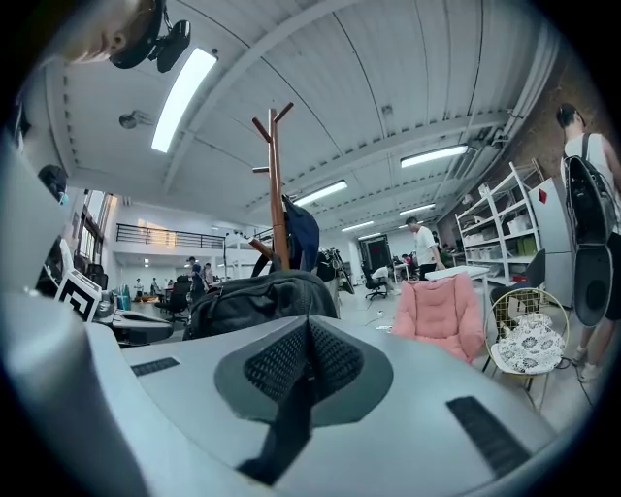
1. the depth at the surface at [353, 253]? Round it. Say it as you would aloud.
four hundred ninety-nine centimetres
2. Estimate depth: the surface at [280, 217]. Round it. Say it as you would aloud.
thirty-seven centimetres
3. The surface at [372, 237] farther than the surface at [416, 313] by? Round it. Say it as you would aloud.
four hundred nine centimetres
4. Distance from camera to the surface at [379, 182] minus distance to the surface at [280, 142]: what is it? Round it. Say it as you would aloud.
one hundred thirty centimetres
5. Please tell me the depth of the surface at [344, 200] as seen from the camera. Round it. Say it as you would aloud.
three hundred eighty-eight centimetres
6. Quick check: how far is the surface at [280, 217] from the surface at [416, 313]? Round it. Say it as you would aloud.
one hundred thirty-nine centimetres
7. In three-dimensional space, how far apart are the surface at [344, 200] and the surface at [280, 142]? Round it. Say it as you would aloud.
two hundred fifty centimetres
